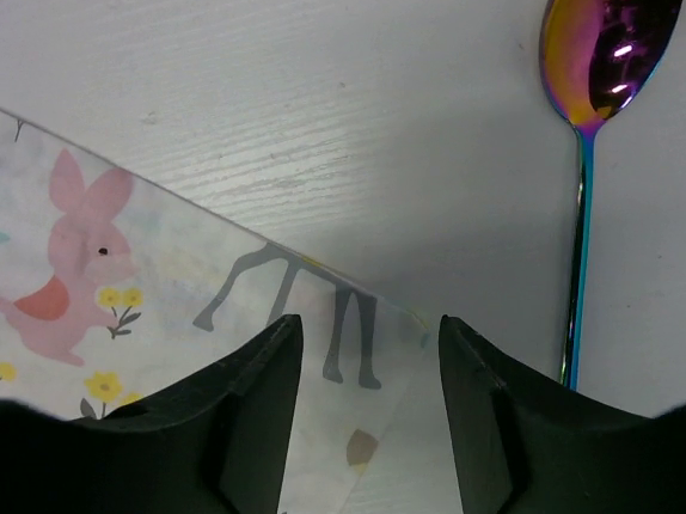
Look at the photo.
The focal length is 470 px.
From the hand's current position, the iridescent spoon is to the right.
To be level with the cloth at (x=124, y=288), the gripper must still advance 2.0 centimetres.
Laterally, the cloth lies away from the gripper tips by 8.8 centimetres to the left.
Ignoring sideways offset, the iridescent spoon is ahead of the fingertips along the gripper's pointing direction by 5.1 centimetres.
